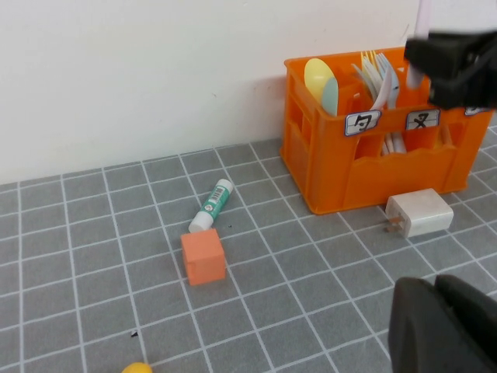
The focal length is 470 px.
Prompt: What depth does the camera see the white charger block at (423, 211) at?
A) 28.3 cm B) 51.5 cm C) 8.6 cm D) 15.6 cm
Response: B)

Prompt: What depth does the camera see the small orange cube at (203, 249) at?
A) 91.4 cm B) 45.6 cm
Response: B)

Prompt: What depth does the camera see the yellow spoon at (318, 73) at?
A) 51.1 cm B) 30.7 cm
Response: A)

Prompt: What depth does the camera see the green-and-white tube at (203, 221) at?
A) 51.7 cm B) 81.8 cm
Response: A)

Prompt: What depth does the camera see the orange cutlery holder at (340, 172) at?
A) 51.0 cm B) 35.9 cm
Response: A)

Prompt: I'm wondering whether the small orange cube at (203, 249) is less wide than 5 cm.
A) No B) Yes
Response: B)

